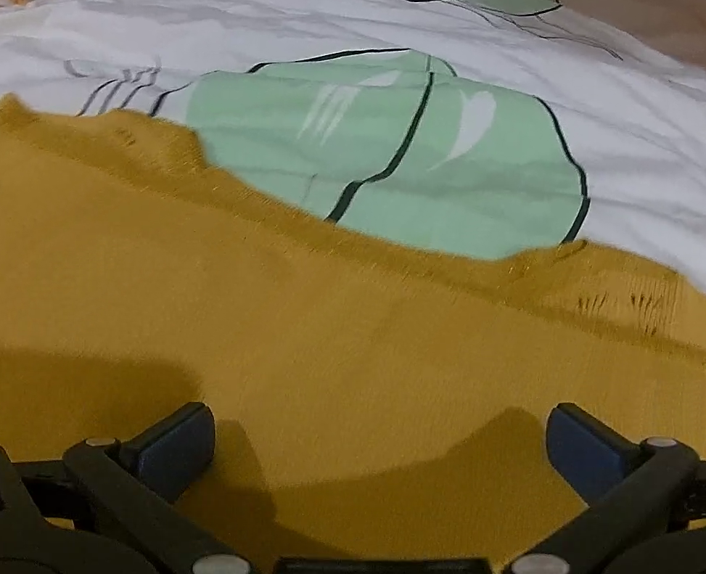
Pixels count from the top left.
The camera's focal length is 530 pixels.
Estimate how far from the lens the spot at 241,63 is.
Approximately 31.0 centimetres.
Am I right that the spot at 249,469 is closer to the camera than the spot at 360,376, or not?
Yes.
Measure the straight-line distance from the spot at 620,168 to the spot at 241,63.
23.4 centimetres or so.
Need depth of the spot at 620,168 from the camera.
Maybe 27.9 centimetres.
